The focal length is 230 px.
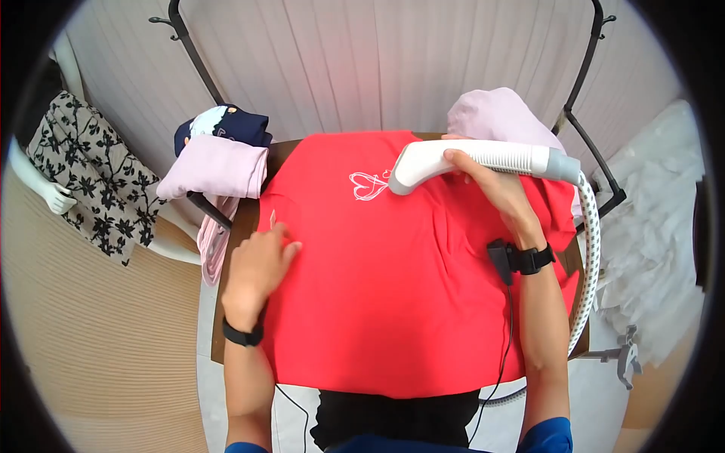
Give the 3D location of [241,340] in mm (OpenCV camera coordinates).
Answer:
(-146, 135, 246)

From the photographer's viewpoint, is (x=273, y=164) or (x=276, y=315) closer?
(x=276, y=315)

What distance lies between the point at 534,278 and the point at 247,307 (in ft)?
1.223

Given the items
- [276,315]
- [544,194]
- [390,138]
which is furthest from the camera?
[390,138]

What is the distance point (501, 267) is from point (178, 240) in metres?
1.407

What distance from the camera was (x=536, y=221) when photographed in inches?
9.02

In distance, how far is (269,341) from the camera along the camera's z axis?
350 millimetres

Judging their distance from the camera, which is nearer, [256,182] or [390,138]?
[256,182]

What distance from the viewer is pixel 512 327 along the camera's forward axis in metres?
0.284

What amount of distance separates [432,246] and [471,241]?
7.2cm

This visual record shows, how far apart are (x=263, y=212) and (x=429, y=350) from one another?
40.4 cm

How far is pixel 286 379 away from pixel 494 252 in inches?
15.20

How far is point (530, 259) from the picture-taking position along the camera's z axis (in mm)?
237

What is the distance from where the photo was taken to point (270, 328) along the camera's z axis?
1.174 ft

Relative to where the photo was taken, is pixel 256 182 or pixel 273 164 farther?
pixel 273 164

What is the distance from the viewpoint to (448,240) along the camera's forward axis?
14.75 inches

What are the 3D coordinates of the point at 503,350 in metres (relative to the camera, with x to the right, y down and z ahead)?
(0.244, 0.195, 0.294)

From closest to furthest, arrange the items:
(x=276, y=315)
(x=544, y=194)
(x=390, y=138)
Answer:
(x=544, y=194) → (x=276, y=315) → (x=390, y=138)

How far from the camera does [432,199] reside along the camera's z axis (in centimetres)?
40.9

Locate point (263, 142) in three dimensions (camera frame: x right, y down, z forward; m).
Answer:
(-0.205, -0.200, 0.455)

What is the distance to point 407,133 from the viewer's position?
497 millimetres

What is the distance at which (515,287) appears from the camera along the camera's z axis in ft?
0.936

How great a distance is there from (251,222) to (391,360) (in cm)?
37.5
